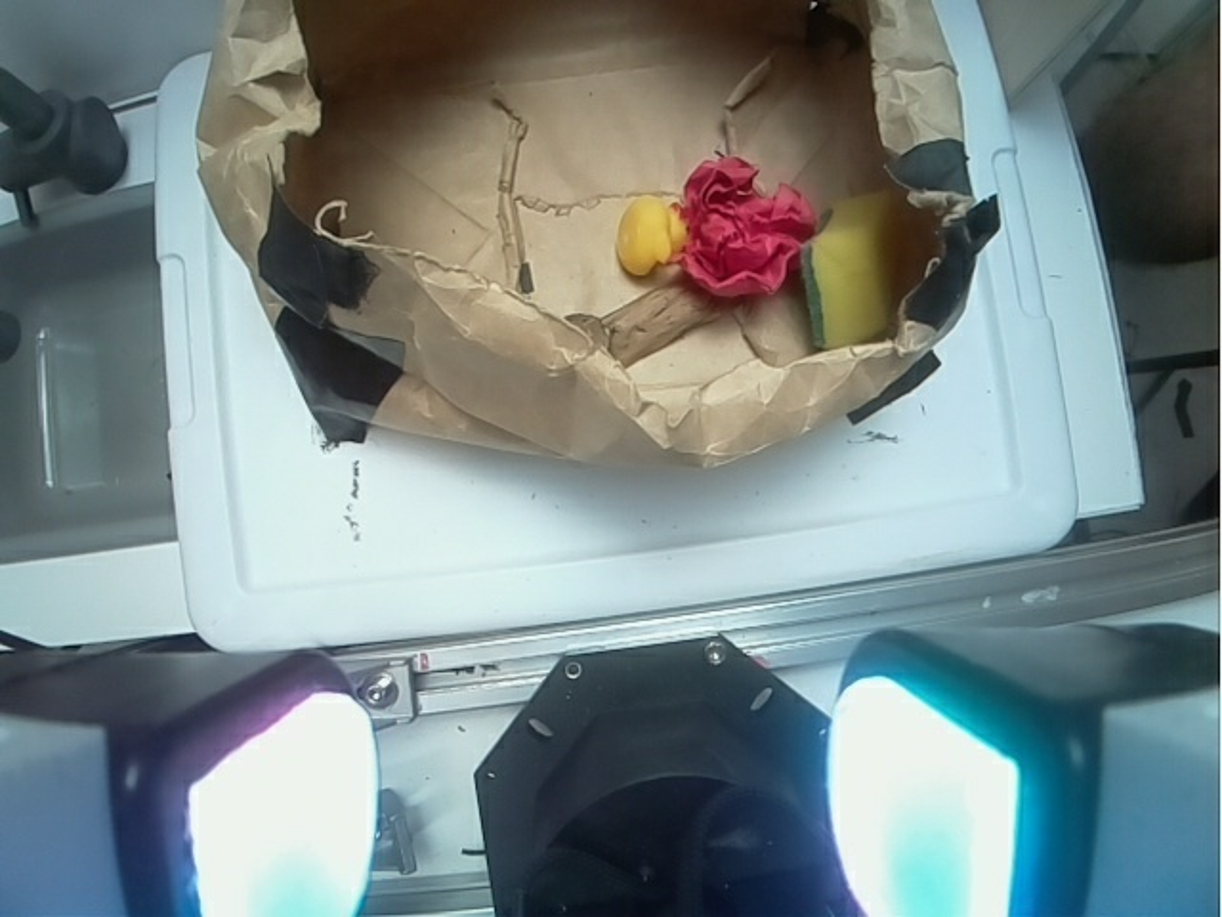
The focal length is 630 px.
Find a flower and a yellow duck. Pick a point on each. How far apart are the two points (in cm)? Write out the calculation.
Flower: at (747, 224), depth ≈ 25.6 cm
Yellow duck: at (650, 234), depth ≈ 27.1 cm
Offset across the image ≈ 3.9 cm
Depth offset = 27.1 - 25.6 = 1.5 cm
Total distance = √(offset across the image² + depth offset²) = √(3.9² + 1.5²) = 4.2 cm
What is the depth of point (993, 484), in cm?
27.8
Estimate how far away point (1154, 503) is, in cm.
28.2
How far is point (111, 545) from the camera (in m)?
0.290
